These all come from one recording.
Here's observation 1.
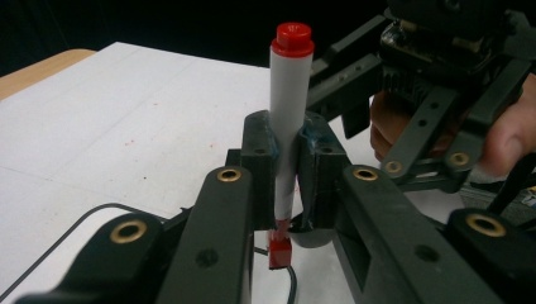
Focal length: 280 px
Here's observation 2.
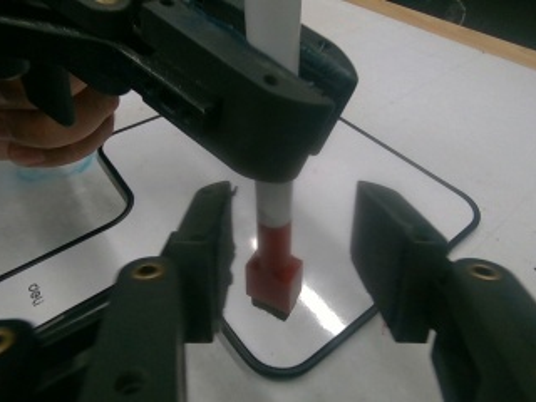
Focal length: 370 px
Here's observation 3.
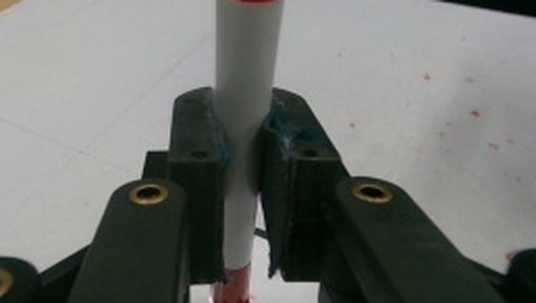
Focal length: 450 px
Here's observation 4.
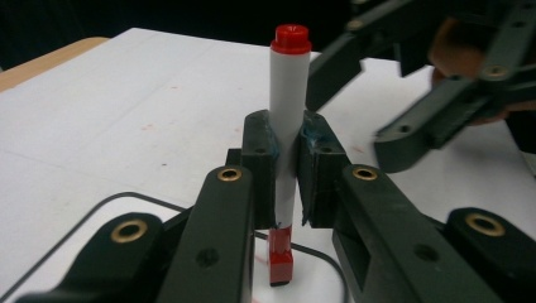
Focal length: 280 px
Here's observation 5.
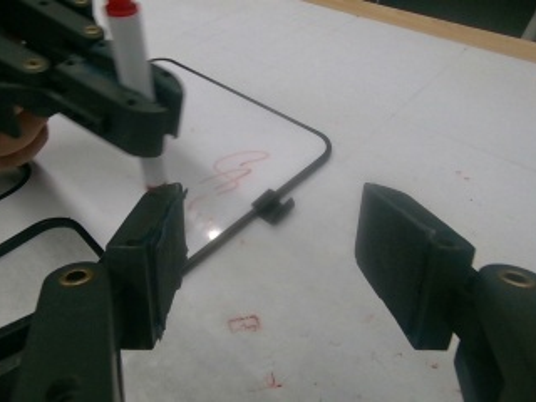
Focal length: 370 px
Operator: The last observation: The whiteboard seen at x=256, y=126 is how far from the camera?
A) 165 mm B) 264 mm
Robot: B
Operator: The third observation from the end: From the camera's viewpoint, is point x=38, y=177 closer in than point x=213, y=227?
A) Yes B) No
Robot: B
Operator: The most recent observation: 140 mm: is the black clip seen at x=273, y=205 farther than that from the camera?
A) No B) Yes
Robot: B
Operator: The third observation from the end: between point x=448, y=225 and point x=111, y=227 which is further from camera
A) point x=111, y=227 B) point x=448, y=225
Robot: B
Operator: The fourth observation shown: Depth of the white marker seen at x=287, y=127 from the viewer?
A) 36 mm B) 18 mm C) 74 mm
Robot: C
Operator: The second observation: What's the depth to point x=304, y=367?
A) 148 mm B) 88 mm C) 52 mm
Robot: A
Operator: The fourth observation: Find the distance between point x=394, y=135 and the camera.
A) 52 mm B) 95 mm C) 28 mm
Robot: B
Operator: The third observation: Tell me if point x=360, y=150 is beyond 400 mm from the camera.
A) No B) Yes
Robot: A
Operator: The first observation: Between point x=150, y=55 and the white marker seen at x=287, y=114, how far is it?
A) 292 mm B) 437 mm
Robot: B
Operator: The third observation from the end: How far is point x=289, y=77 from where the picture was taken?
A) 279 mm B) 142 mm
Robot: A
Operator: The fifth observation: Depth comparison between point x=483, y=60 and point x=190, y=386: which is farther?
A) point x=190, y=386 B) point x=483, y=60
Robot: B
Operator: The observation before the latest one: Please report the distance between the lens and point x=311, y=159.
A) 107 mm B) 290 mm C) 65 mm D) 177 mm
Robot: C
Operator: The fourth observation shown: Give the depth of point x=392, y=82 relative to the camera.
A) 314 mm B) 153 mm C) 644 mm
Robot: A
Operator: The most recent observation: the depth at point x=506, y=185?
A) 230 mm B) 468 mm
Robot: A
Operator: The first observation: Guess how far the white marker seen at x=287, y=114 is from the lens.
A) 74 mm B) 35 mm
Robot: A
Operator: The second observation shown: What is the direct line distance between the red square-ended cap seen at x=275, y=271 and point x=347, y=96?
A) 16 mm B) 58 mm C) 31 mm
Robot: B
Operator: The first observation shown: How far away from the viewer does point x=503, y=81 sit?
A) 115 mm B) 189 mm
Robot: A
